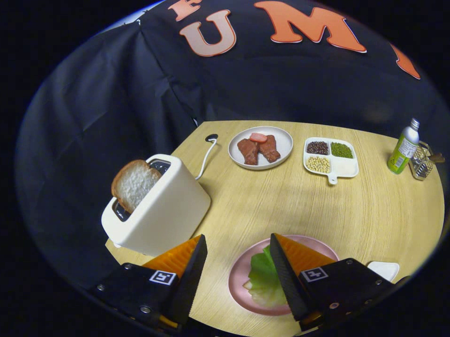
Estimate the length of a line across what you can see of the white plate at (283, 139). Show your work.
True size ~ 20.4 cm
Edge pixels: (228, 147), (292, 147)
Apparent size = 292 - 228 = 64 px
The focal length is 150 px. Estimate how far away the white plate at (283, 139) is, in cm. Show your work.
Depth = focal length * true size / apparent size = 150 * 20.4 / 64 = 47.8 cm
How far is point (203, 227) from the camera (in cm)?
33.6
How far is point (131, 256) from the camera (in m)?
0.30
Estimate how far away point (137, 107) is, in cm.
70.3
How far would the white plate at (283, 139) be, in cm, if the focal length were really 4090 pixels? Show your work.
Depth = focal length * true size / apparent size = 4090 * 20.4 / 64 = 1303.7 cm
